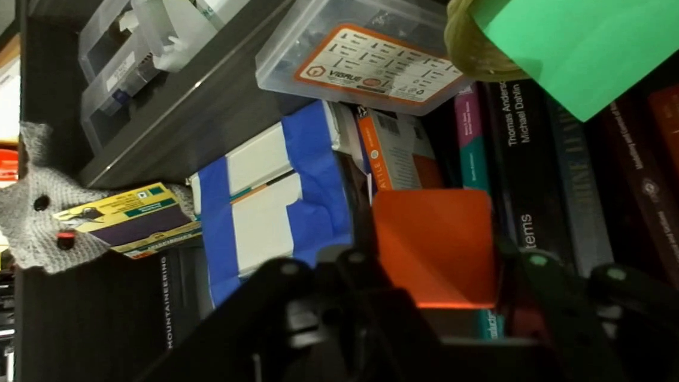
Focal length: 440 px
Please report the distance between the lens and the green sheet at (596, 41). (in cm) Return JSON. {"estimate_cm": 19.7}
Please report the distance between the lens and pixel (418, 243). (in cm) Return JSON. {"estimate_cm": 14.3}
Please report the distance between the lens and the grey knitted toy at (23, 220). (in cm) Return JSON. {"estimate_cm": 50.0}
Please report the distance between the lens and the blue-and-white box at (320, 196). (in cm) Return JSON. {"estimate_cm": 36.7}
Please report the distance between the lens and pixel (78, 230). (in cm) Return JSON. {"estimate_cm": 49.6}
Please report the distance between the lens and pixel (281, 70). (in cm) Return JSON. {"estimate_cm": 29.1}
